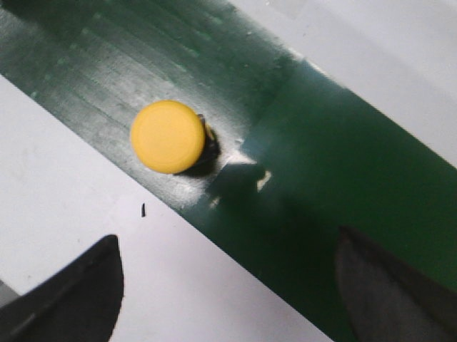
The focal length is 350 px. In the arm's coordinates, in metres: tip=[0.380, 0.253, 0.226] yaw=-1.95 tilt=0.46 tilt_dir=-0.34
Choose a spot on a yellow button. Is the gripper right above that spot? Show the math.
Yellow button: at (167, 132)
Where the gripper would land: (237, 227)
Gap right in the picture ≈ -0.029 m
Gap up in the picture ≈ 0.050 m
Picture right, in the arm's axes = (cos(yaw), sin(yaw)) = (cos(-1.95), sin(-1.95)) = (-0.370, -0.929)
Picture up, in the arm's axes = (-sin(yaw), cos(yaw)) = (0.929, -0.370)
Move = gap right · picture right + gap up · picture up = -0.029 · (-0.370, -0.929) + 0.050 · (0.929, -0.370) = (0.057, 0.008) m
New position = tip + move = (0.380, 0.253) + (0.057, 0.008) = (0.437, 0.261) m
Length of the move = √(0.057² + 0.008²) = 0.058 m
Lined up (within 0.02 m)? 0.058 ≥ 0.02, so no
